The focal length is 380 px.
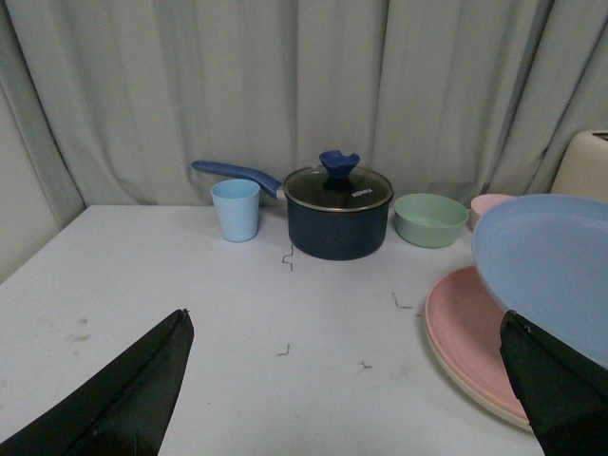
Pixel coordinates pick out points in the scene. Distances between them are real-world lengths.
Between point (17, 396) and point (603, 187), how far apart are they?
2.535 ft

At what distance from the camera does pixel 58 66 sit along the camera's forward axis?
55.5 cm

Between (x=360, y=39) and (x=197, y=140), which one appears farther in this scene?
(x=197, y=140)

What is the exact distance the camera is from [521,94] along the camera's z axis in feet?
1.926

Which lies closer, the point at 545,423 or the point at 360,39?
the point at 545,423

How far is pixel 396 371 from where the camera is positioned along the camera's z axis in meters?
0.397

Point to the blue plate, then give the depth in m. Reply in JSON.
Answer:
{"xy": [551, 257], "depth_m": 0.393}

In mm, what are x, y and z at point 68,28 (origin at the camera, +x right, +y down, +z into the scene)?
(-334, -291, 535)

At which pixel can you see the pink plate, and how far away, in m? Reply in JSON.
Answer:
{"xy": [465, 324], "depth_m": 0.445}

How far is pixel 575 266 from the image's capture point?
1.256ft

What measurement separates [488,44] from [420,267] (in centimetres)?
34.0

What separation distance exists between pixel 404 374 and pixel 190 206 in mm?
502

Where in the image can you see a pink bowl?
(489, 203)

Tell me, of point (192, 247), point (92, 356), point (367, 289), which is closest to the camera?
point (92, 356)

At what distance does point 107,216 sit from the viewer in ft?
2.281

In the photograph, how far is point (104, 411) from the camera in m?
0.065

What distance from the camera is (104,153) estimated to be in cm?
64.9

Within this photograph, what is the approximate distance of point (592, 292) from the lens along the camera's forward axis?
1.181 feet

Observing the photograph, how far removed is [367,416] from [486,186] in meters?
0.492

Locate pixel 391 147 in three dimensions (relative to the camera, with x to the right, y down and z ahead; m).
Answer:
(0.146, -0.142, 0.626)

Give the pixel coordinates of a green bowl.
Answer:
(429, 218)
